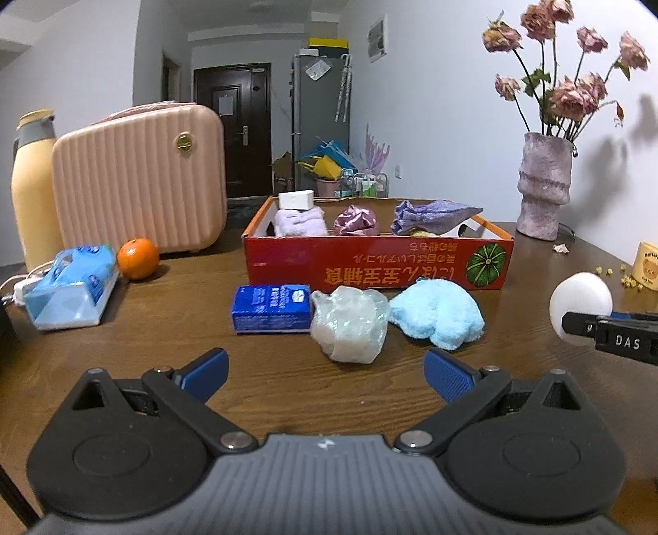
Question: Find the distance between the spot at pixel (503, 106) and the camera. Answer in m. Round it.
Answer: Around 0.85 m.

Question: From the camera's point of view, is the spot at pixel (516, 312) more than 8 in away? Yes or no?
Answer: yes

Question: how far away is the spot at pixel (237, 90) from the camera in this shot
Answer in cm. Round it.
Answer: I'd say 377 cm.

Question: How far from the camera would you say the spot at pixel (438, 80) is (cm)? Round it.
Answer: The camera is 121 cm from the spot at pixel (438, 80).

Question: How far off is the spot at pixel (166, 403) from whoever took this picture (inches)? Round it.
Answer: The spot at pixel (166, 403) sits about 3 in away.

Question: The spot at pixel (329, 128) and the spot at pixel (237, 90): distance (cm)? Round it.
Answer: Roughly 211 cm.

